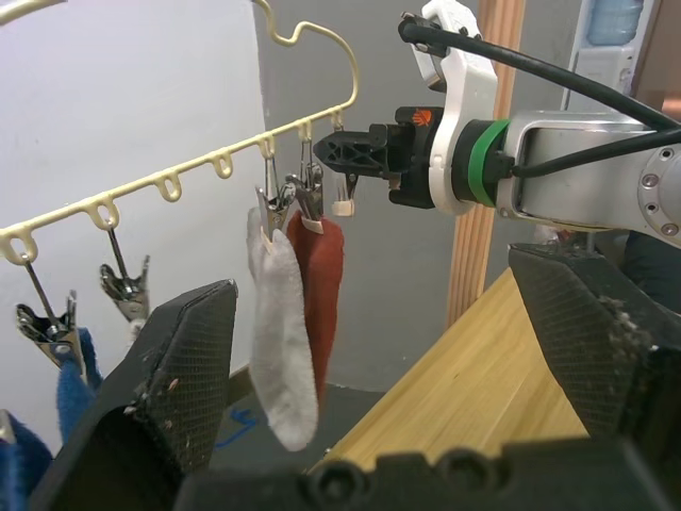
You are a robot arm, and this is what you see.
* **point (542, 417) distance from lens:** 38.1 cm
* **point (535, 114) camera range:** 19.7 cm
* **point (504, 163)/point (621, 414) closer to camera:** point (621, 414)
* **closer one (point (98, 458), point (29, 97)):** point (98, 458)
* **range to point (118, 381):** 6.5 cm
